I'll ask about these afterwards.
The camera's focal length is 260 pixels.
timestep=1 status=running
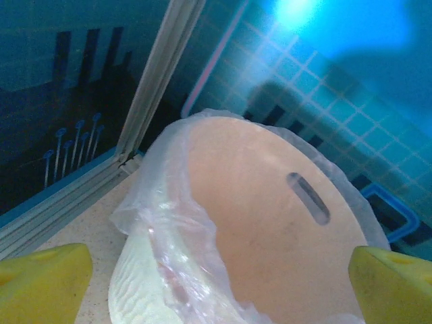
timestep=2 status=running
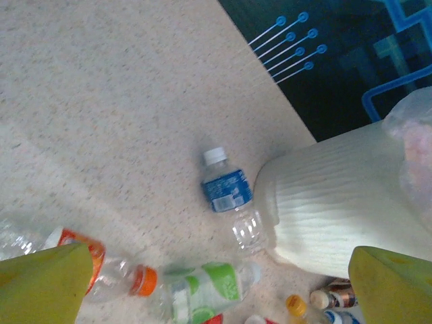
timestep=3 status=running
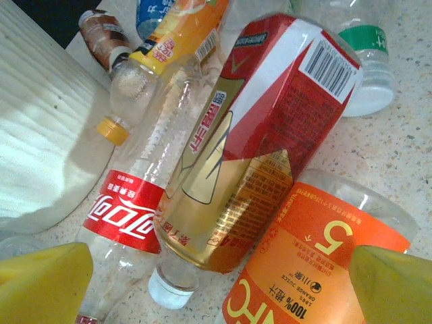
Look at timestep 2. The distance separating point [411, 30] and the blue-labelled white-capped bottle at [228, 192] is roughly 16.8 inches.
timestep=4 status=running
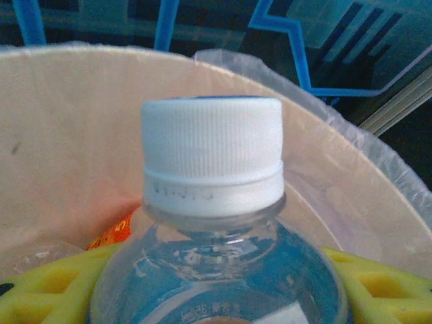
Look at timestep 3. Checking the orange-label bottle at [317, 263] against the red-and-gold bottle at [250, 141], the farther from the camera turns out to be the red-and-gold bottle.
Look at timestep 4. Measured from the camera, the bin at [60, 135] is 5.7 inches away.
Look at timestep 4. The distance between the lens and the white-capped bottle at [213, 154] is 2.4 inches.
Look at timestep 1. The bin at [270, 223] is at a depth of 17.0 inches.
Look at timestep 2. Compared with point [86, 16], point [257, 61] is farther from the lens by 9.9 inches.
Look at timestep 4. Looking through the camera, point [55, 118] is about 5.3 inches away.
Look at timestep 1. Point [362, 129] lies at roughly 17.0 inches from the camera.
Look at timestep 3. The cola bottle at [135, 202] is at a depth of 7.2 inches.
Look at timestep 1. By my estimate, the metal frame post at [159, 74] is 19.9 inches from the camera.
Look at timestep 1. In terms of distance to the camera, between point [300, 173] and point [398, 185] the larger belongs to point [398, 185].
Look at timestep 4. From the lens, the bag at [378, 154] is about 5.6 inches away.
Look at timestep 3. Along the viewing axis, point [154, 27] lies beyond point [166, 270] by 5.3 inches.
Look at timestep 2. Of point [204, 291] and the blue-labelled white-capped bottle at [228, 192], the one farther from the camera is the blue-labelled white-capped bottle at [228, 192].
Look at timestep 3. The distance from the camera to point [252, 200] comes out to 5.4 inches.
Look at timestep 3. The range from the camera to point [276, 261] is 4.6 inches.
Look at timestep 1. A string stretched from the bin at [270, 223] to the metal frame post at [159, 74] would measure 13.5 inches.
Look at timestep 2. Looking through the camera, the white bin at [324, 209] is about 14.2 inches away.
